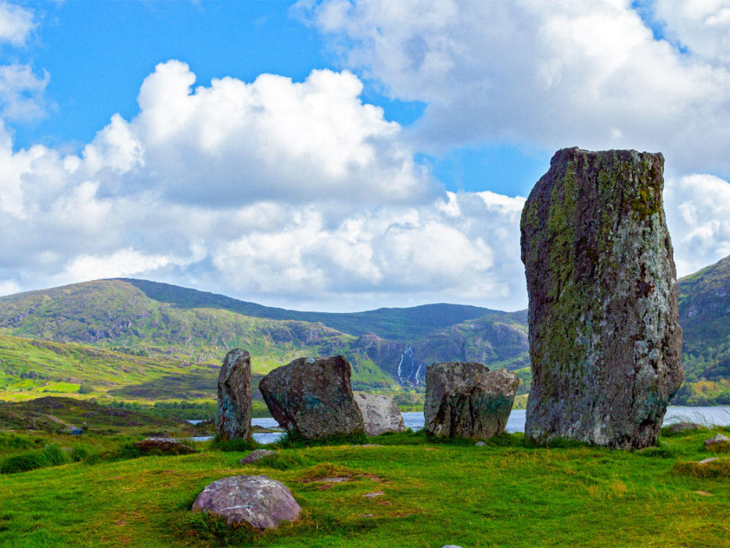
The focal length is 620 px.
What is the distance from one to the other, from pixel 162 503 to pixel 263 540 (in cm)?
312

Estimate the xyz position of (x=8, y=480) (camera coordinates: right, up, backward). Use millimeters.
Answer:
(-9264, -5359, -16351)

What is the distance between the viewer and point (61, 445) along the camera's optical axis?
25120 mm

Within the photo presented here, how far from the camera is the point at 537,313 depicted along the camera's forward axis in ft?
71.7

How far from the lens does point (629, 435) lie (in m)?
18.6

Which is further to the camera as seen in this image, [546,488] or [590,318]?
[590,318]

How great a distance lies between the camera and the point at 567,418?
1963cm

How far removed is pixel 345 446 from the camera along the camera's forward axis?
68.4 feet

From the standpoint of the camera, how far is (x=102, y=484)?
47.6ft

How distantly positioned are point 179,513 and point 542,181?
17.5 m

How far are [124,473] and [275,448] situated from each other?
7037 mm

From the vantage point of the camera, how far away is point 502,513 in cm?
1140

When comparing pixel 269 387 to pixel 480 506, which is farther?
pixel 269 387

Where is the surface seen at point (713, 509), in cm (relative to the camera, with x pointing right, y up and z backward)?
(616, -415, -1083)

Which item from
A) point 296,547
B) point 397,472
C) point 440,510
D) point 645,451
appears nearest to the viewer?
point 296,547

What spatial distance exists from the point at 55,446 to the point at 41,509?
10129 millimetres

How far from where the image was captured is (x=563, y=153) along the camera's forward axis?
2242 centimetres

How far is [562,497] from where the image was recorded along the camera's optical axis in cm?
1243

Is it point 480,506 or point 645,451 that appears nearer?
point 480,506

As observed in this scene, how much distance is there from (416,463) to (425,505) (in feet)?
17.3

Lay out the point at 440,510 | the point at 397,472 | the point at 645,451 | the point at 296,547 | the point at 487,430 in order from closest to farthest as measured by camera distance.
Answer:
the point at 296,547, the point at 440,510, the point at 397,472, the point at 645,451, the point at 487,430

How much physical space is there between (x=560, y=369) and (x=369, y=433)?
12545mm

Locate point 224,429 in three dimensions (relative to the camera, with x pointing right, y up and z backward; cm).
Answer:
(-526, -582, -2337)
